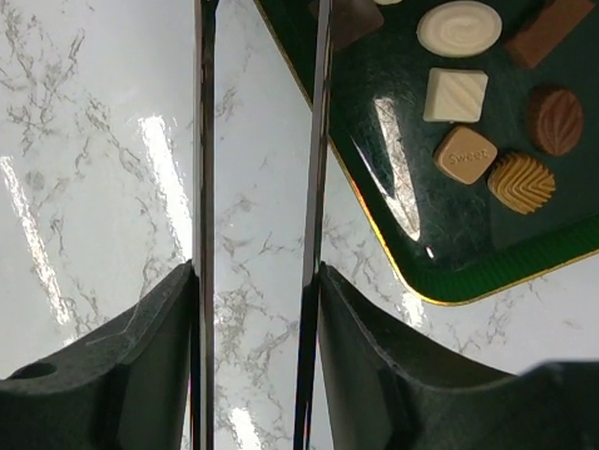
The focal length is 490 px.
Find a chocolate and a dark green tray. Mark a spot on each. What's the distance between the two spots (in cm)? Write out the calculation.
Chocolate: at (568, 6), depth ≈ 21.7 cm
Dark green tray: at (454, 243), depth ≈ 27.8 cm
Offset in the image plane ≈ 11.4 cm
Depth offset = 27.8 − 21.7 = 6.1 cm
Distance = √(offset in the image plane² + depth offset²) = √(11.4² + 6.1²) = 12.9 cm
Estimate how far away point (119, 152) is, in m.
0.294
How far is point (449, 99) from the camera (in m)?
0.240
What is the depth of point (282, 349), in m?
0.319
